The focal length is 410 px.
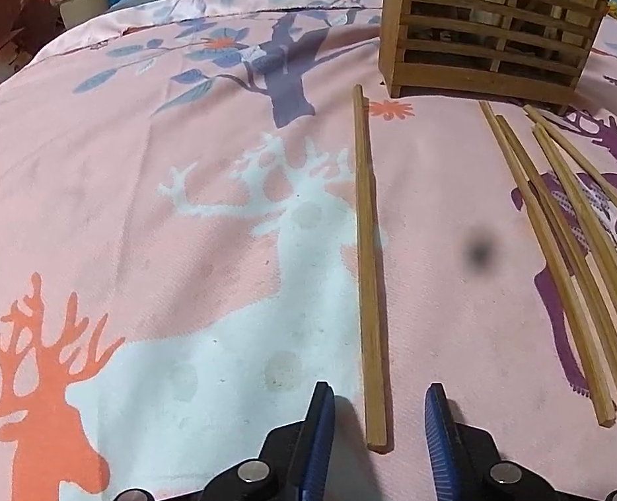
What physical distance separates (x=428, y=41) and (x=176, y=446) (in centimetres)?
24.9

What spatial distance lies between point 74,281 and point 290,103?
6.17 inches

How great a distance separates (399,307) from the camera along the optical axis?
0.145 m

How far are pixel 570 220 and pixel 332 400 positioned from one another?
0.499ft

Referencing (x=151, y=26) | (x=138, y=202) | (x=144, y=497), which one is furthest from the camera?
(x=151, y=26)

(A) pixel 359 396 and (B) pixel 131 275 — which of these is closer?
(A) pixel 359 396

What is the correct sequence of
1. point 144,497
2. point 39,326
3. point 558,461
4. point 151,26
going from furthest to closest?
point 151,26, point 39,326, point 558,461, point 144,497

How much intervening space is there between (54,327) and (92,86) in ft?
0.758

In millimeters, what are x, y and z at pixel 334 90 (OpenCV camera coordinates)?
(14, -103, 249)

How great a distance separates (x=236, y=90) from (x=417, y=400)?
0.706ft

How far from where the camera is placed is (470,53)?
0.227m

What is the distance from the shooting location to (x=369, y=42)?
1.014 ft

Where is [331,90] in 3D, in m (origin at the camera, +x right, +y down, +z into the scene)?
(0.012, -0.104, 0.250)

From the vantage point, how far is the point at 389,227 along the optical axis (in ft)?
0.560

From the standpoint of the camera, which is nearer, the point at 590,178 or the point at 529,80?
the point at 590,178

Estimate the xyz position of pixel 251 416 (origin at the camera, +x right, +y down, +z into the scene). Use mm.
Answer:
(-19, 51, 120)

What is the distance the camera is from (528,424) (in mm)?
113

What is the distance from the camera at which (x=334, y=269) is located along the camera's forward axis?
0.156 meters

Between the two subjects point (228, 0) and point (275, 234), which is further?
point (228, 0)

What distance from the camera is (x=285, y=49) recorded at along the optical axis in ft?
0.911

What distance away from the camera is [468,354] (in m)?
0.131

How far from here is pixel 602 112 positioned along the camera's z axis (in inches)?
9.89

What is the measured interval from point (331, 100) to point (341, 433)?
0.640 feet
